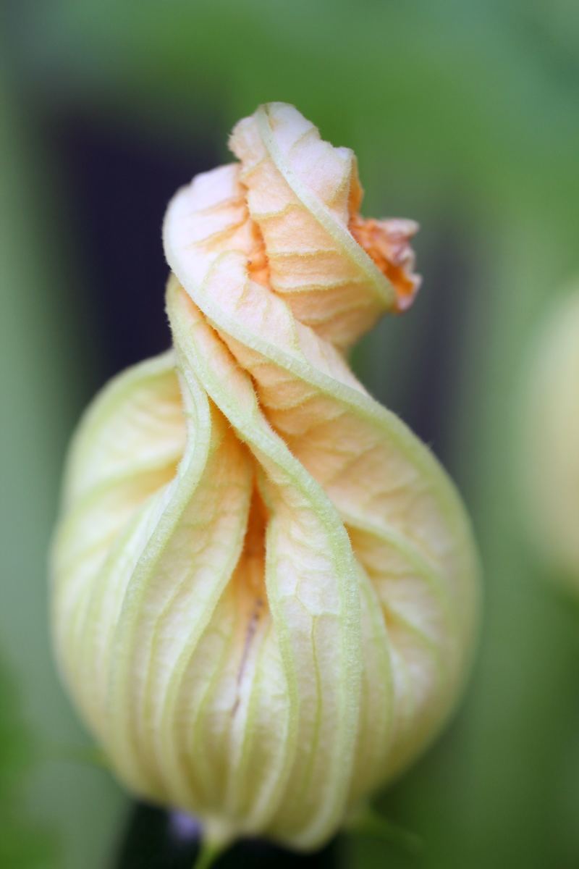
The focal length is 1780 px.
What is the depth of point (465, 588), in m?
0.168
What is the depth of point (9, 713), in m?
0.204
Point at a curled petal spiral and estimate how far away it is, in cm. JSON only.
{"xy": [262, 515], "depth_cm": 15.6}
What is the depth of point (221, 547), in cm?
15.2
